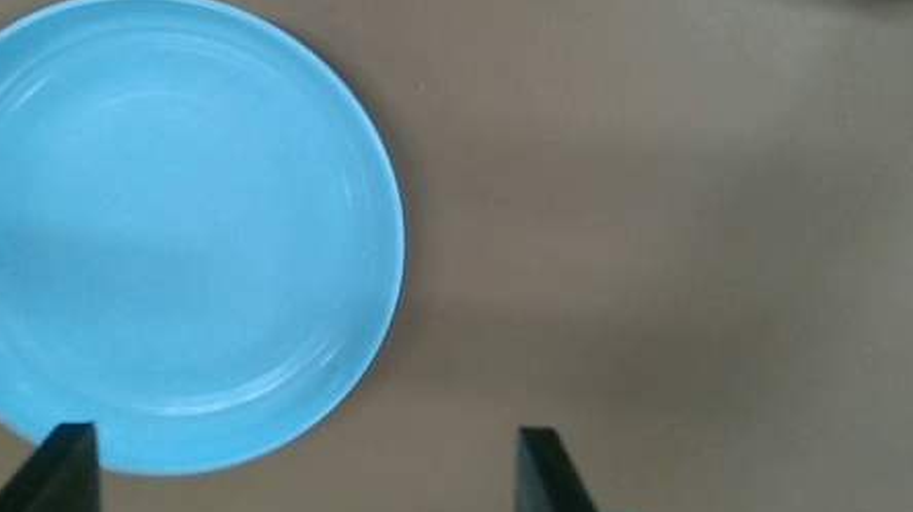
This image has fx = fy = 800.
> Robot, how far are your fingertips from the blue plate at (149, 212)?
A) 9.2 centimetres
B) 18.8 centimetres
B) 18.8 centimetres
